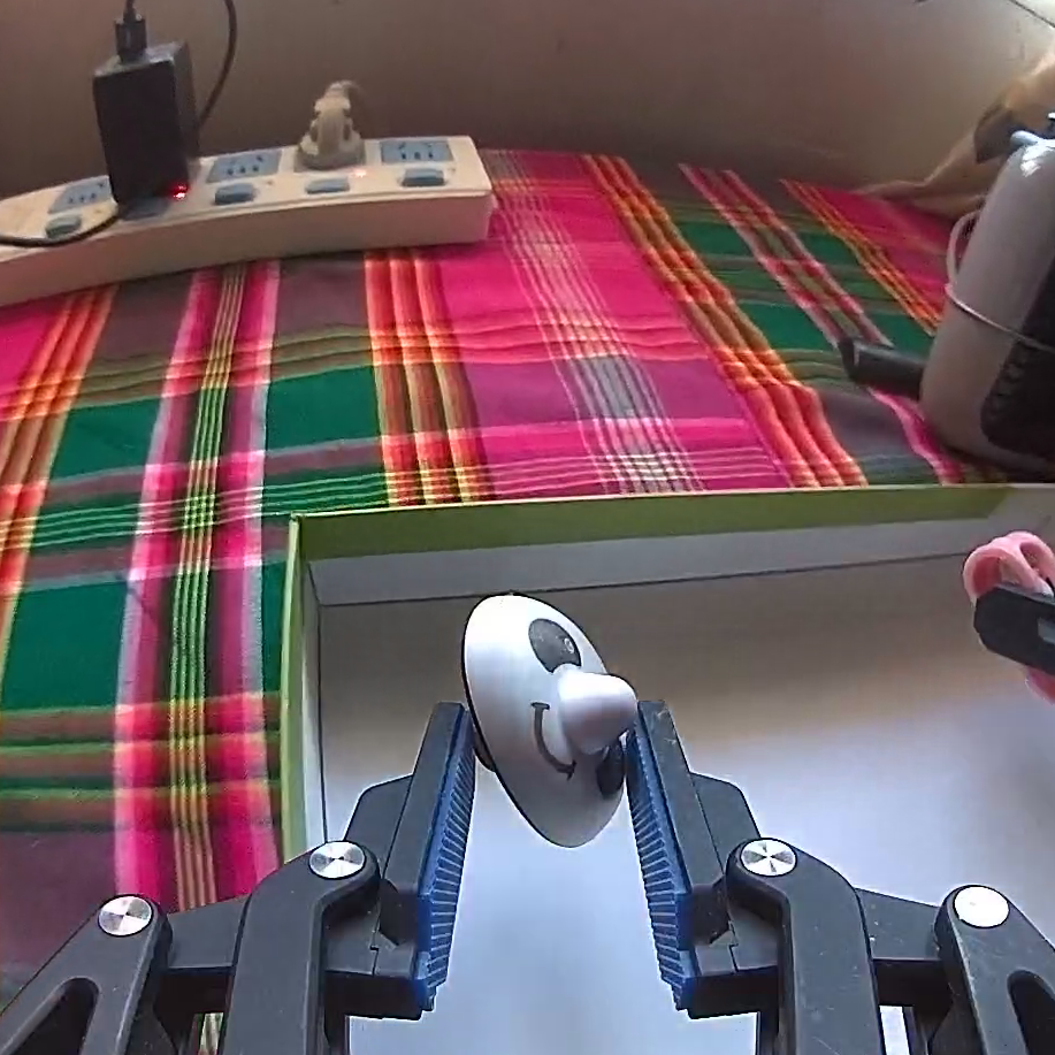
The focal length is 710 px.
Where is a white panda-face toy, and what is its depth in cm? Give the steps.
Location: (547, 721)
Edges: (475, 606), (616, 808)
Apparent span = √((616 − 475)² + (808 − 606)²) = 246 px
Physical span ≈ 4.0 cm
Depth = focal length × physical span ÷ apparent span = 710 × 4.0 ÷ 246 = 11.5 cm
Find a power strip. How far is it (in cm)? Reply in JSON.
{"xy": [223, 216], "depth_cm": 24.7}
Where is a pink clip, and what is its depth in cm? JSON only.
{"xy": [1006, 559], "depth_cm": 15.4}
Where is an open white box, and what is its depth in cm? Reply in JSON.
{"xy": [776, 542], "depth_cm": 18.2}
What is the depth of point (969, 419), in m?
0.226
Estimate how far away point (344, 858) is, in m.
0.075
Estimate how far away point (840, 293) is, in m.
0.317
